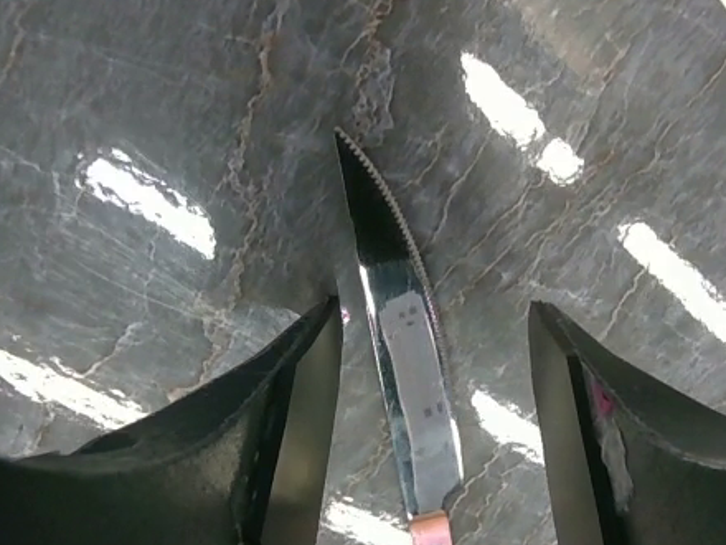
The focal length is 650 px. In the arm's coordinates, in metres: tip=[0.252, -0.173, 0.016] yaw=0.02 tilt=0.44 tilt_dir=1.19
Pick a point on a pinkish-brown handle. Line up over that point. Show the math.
Pinkish-brown handle: pixel (433, 539)
Spot straight below the gripper: (429, 302)
Gap right in the picture: about 0.000 m
Gap up in the picture: about -0.082 m
Picture right, in the arm's axes = (cos(yaw), sin(yaw)) = (cos(0.02), sin(0.02)) = (1.000, 0.020)
Picture up, in the arm's axes = (-sin(yaw), cos(yaw)) = (-0.020, 1.000)
Move = gap right * picture right + gap up * picture up = 0.000 * (1.000, 0.020) + (-0.082) * (-0.020, 1.000) = (0.002, -0.082) m
Target = tip + move = (0.252, -0.173) + (0.002, -0.082) = (0.254, -0.255) m
Length of the move = sqrt(0.002^2 + (-0.082)^2) = 0.082 m
Already lined up (within 0.02 m)? 0.082 >= 0.02, so no
